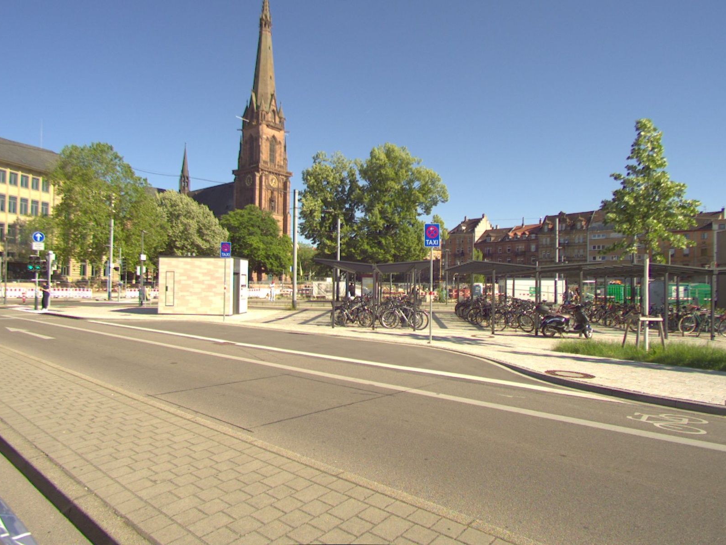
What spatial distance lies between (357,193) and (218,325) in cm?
4339

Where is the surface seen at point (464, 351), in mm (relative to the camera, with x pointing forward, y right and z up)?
(11000, 2434, -1836)

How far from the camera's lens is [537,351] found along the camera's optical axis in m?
12.0

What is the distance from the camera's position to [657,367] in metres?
9.48

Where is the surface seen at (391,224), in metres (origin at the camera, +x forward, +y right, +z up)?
(59.49, 3.72, 6.17)

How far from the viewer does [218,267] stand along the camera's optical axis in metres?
21.9

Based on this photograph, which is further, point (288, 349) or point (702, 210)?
point (702, 210)

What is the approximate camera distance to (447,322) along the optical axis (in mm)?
21326

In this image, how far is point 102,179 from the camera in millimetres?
65624

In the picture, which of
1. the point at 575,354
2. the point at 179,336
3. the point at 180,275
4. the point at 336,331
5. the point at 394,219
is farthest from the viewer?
the point at 394,219

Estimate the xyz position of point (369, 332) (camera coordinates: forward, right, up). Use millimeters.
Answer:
(16207, 198, -2080)

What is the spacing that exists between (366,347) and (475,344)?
341 centimetres

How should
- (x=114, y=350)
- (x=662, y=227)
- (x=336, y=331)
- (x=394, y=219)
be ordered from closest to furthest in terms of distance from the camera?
1. (x=114, y=350)
2. (x=662, y=227)
3. (x=336, y=331)
4. (x=394, y=219)

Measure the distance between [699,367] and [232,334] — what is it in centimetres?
1213

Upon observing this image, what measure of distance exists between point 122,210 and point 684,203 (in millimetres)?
64659

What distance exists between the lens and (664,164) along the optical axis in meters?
11.6

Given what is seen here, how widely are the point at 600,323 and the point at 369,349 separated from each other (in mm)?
13438

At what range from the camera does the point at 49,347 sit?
10488 mm

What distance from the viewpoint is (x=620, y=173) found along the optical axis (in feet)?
39.1

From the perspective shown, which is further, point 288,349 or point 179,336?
point 179,336

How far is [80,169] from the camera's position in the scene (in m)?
59.4

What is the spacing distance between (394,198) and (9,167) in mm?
59466
